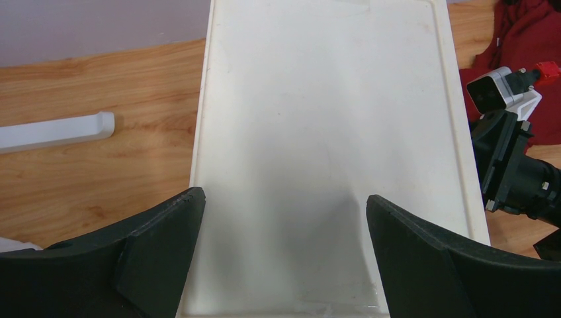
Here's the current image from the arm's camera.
Question: Looking at this photo, is the spot at (427, 303) farther from the camera than the spot at (40, 142)? True or false?
Answer: False

Question: Which one is farther, camera-wise: the spot at (395, 73) or the spot at (173, 265)?
Answer: The spot at (395, 73)

Question: What's the camera depth reading for the spot at (337, 30) in meters?
Answer: 0.187 meters

Question: What's nearer the camera in this picture, the spot at (331, 188) or the spot at (194, 122)?
Answer: The spot at (331, 188)

Question: Using depth, how far is the spot at (331, 188) from the spot at (337, 30) in meters?
Answer: 0.105 meters

Question: how far between the spot at (194, 122) and the spot at (173, 265)
[meters]
Answer: 0.331 meters

Question: need distance the spot at (395, 73) to the spot at (427, 303)
[meters]
Answer: 0.143 meters

